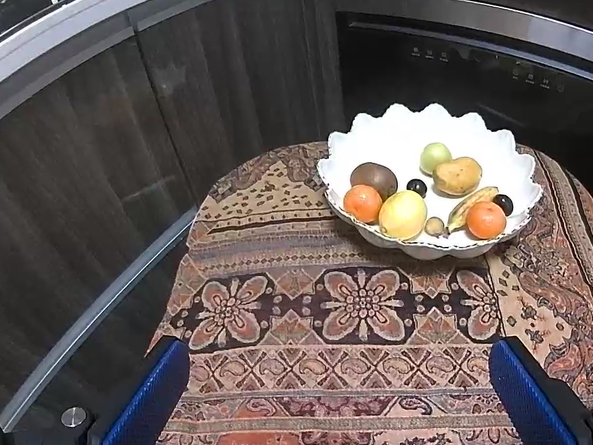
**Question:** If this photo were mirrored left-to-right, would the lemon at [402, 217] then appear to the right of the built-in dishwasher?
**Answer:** yes

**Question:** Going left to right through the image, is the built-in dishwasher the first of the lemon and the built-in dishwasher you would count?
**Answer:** no

